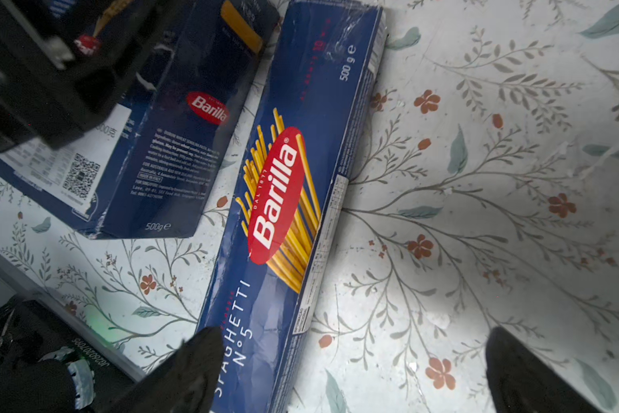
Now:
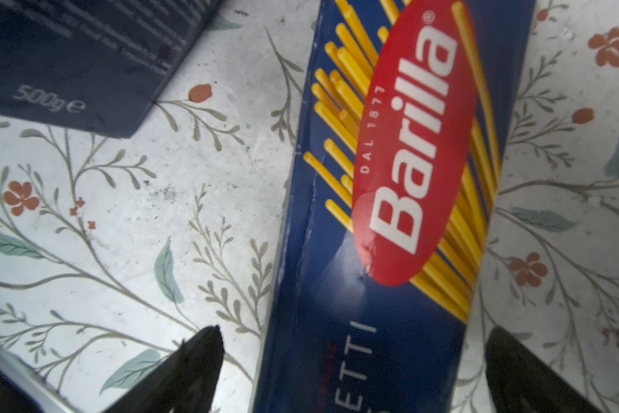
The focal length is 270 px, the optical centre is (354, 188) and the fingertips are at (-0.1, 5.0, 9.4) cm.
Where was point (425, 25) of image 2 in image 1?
[284, 144]
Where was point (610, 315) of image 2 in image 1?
[485, 262]
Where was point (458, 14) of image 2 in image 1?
[298, 139]
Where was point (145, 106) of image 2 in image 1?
[197, 217]
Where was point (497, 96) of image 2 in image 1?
[325, 167]
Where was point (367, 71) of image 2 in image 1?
[262, 162]
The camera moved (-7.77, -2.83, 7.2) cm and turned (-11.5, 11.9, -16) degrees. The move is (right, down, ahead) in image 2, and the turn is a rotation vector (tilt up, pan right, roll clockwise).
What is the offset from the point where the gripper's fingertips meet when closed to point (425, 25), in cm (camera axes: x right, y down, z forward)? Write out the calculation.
In image 1: (284, 144)
Lens distortion: small
With the camera's turn undone = (284, 144) rotated by (11.5, -11.9, 16) degrees = (239, 51)
Shift in x = 239 − 425 = -186 px
Pixels from centre = 239 − 354 = -115 px
Depth = (focal length × move right − pixels from centre × move ahead) ÷ shift = (270 × (-7.77) − (-115) × 7.2) ÷ (-186) = (-2097.9 − (-828)) ÷ (-186) = -1269.9 ÷ (-186) = 6.8 cm
Right of the camera ≈ 1.8 cm
Down from the camera ≈ -3.9 cm
Offset = (right, down, depth) − fingertips = (1.8, -3.9, 6.8) − (-0.1, 5.0, 9.4) = (1.9, -8.9, -2.6) cm
Between the fingers? no
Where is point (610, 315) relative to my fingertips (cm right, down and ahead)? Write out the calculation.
In image 1: (485, 262)
Lens distortion: small
With the camera's turn undone = (485, 262) rotated by (11.5, -11.9, 16) degrees = (403, 226)
Shift in x = 403 − 610 = -207 px
Pixels from centre = 403 − 354 = 49 px
Depth = (focal length × move right − pixels from centre × move ahead) ÷ shift = (270 × (-7.77) − 49 × 7.2) ÷ (-207) = (-2097.9 − 352.8) ÷ (-207) = -2450.7 ÷ (-207) = 11.8 cm
Right of the camera ≈ 11.3 cm
Down from the camera ≈ 5.2 cm
Offset = (right, down, depth) − fingertips = (11.3, 5.2, 11.8) − (-0.1, 5.0, 9.4) = (11.4, 0.2, 2.4) cm
Between the fingers? no
